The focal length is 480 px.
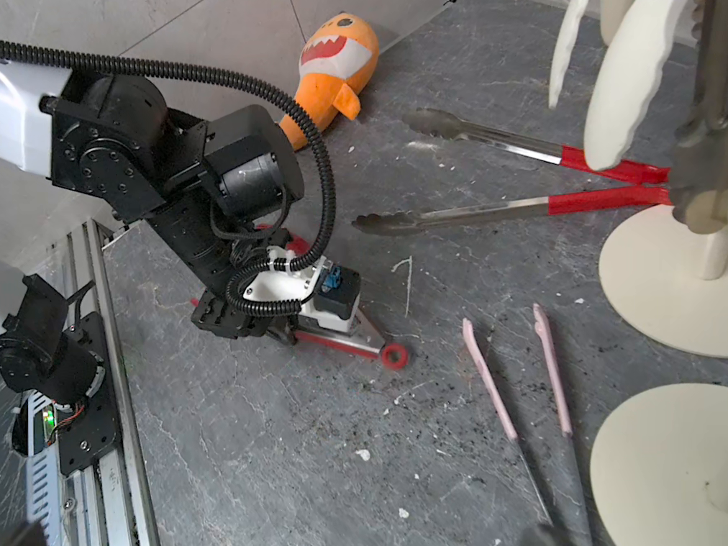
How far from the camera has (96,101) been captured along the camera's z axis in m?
0.275

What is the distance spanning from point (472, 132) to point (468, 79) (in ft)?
0.335

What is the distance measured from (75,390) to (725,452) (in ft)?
1.841

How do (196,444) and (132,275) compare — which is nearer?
(196,444)

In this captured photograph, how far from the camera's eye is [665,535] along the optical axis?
33.0 centimetres

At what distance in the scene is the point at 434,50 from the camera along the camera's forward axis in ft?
2.347

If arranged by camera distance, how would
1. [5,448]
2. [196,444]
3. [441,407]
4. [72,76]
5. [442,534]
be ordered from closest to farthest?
1. [72,76]
2. [442,534]
3. [441,407]
4. [196,444]
5. [5,448]

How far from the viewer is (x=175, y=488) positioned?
1.414 ft

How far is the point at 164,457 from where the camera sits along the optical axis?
1.481ft

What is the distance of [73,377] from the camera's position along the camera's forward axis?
1.586 feet

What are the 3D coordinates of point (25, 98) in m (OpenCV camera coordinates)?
(-0.200, -0.097, 0.256)

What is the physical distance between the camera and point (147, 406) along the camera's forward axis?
491mm

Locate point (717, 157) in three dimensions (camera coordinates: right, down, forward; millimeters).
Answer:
(180, -56, 284)

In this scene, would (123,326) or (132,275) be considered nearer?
(123,326)

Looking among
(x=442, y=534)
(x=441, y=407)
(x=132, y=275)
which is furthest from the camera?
(x=132, y=275)

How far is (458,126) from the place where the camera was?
60.5cm

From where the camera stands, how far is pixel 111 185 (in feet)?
0.978

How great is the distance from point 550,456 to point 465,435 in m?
0.059

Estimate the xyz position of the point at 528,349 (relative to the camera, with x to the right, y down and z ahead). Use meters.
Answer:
(0.130, 0.058, 0.424)

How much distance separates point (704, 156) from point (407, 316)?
0.250 m

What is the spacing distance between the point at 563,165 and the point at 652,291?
15.7cm

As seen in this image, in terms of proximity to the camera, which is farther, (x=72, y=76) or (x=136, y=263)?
(x=136, y=263)

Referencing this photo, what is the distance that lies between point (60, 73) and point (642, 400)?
17.35 inches
